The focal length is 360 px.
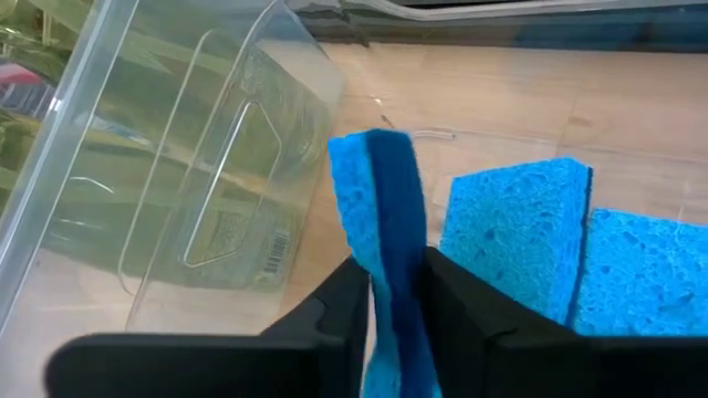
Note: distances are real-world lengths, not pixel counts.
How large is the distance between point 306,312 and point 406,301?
0.033 meters

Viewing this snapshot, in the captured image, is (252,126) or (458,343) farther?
(252,126)

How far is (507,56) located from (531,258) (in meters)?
0.127

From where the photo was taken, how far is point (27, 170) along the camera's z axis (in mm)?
106

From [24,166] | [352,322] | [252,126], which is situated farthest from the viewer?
[252,126]

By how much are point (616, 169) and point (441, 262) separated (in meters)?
0.117

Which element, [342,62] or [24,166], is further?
[342,62]

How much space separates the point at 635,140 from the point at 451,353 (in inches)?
5.63

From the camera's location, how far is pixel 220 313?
201 mm

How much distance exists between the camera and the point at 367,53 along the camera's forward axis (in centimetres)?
25.6

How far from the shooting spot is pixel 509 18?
18.7cm

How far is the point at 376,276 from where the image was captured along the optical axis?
0.086 meters

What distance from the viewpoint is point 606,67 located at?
17.0 cm

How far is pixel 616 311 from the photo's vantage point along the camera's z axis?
114 mm

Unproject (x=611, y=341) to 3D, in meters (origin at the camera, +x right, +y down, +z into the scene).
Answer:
(0.025, 0.014, 0.035)

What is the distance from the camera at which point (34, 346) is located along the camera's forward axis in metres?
0.111

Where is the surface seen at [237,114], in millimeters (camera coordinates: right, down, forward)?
(-58, -42, 174)
